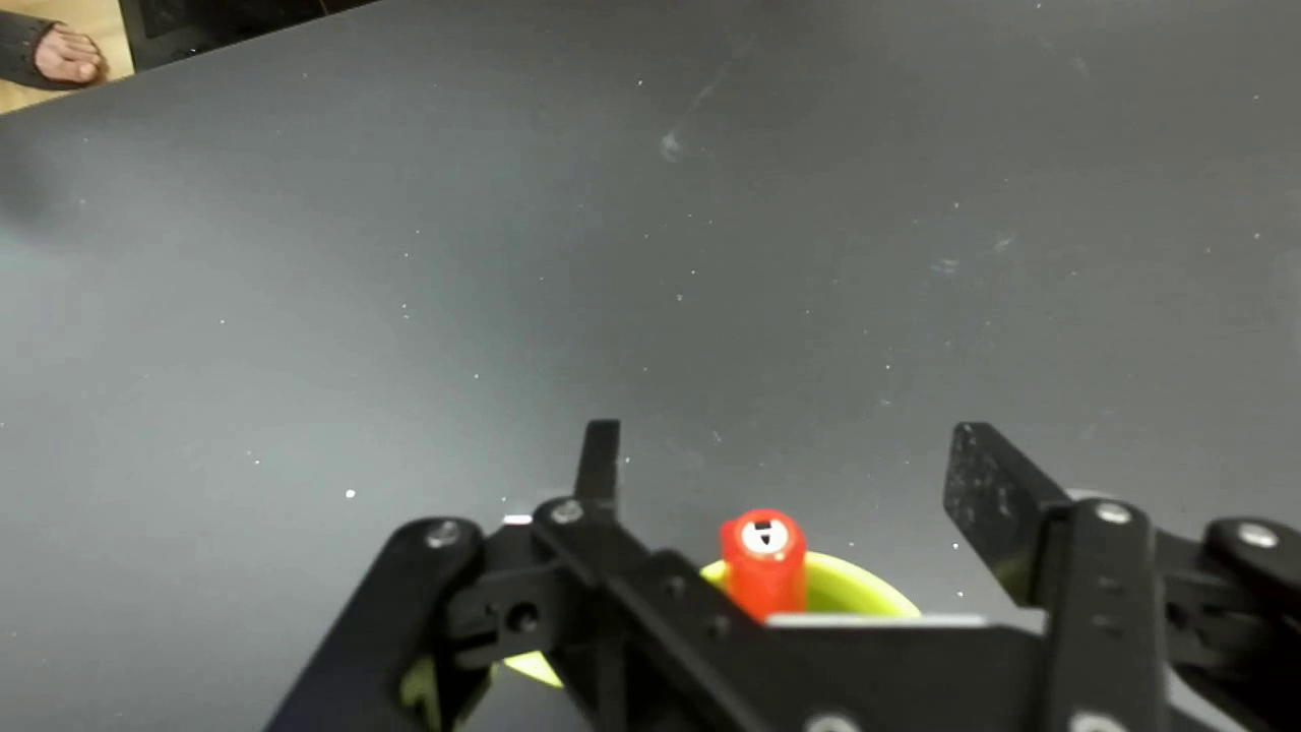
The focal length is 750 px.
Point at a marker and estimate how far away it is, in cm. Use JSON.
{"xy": [765, 550], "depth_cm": 15.5}
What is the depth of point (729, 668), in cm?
7.8
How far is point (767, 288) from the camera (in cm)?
30.6
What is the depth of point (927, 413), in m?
0.293
